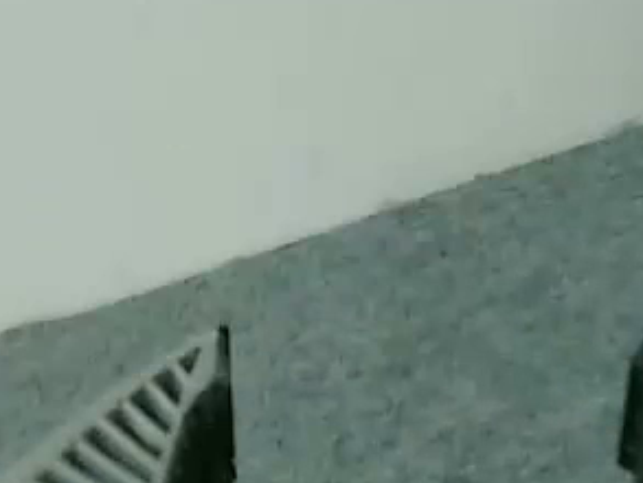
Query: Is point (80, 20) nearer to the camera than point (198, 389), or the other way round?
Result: point (198, 389)
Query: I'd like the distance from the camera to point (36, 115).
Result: approx. 0.429 meters
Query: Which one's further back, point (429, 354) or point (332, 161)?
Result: point (332, 161)
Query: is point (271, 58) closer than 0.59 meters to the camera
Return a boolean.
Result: true
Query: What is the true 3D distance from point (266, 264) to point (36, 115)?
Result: approx. 0.126 meters
